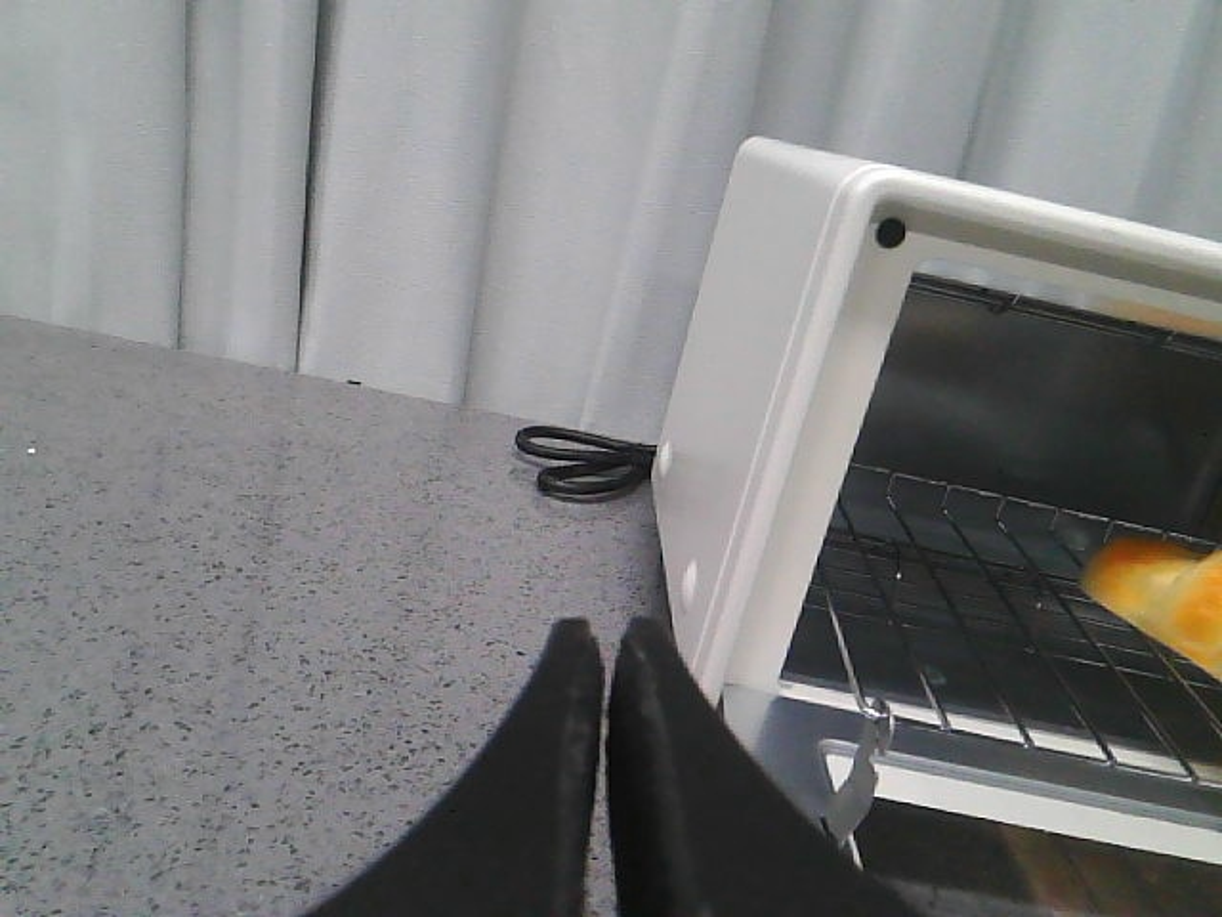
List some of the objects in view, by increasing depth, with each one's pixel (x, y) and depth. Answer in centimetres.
yellow bread: [1173, 593]; 30.8 cm
white toaster oven: [907, 411]; 49.0 cm
black coiled cable: [594, 467]; 54.6 cm

